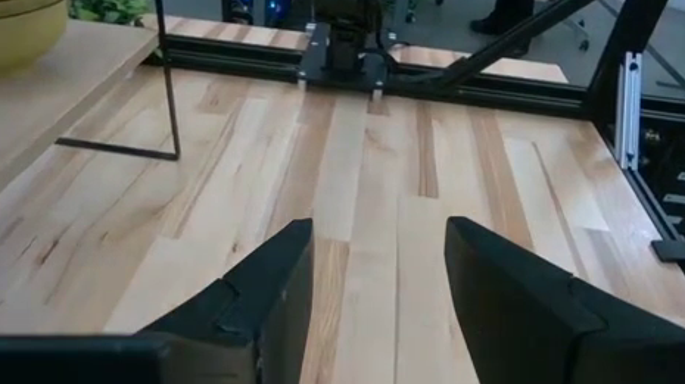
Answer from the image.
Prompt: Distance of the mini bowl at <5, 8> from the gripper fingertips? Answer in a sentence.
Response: The mini bowl at <5, 8> lies roughly 321mm from the fingertips.

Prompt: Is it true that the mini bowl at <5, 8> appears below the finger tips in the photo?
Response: No.

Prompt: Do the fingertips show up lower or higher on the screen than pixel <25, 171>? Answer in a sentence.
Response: The fingertips are lower in the photo.

